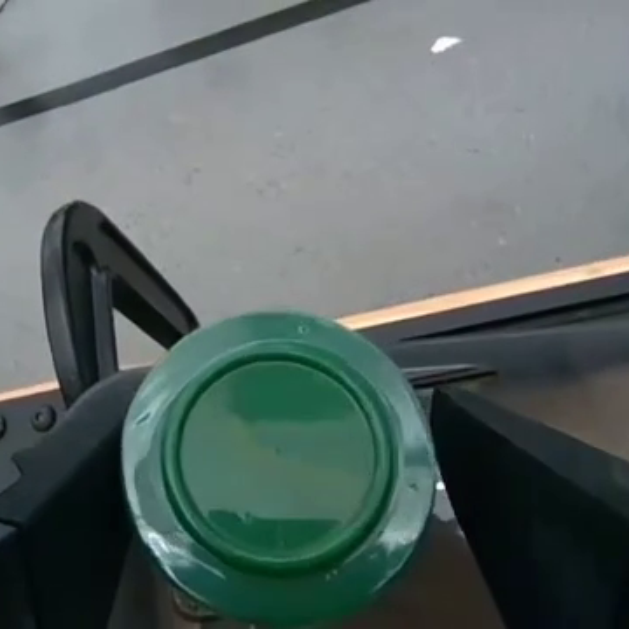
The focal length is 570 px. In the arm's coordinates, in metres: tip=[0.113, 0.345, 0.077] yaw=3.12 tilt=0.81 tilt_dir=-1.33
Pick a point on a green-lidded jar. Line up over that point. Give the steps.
Green-lidded jar: pixel (278, 446)
Spot straight below the gripper: (287, 418)
Offset right in the picture ≈ 0.003 m
Offset up in the picture ≈ -0.011 m
Picture right, in the arm's axes = (cos(yaw), sin(yaw)) = (cos(3.12), sin(3.12)) = (-1.000, 0.022)
Picture up, in the arm's axes = (-sin(yaw), cos(yaw)) = (-0.022, -1.000)
Move = offset right × picture right + offset up × picture up = 0.003 × (-1.000, 0.022) + (-0.011) × (-0.022, -1.000) = (-0.003, 0.011) m
New position = tip + move = (0.113, 0.345) + (-0.003, 0.011) = (0.110, 0.356) m
Length of the move = √((-0.003)² + 0.011²) = 0.011 m
Lined up to begin with (within 0.02 m)? 0.011 < 0.02, so yes
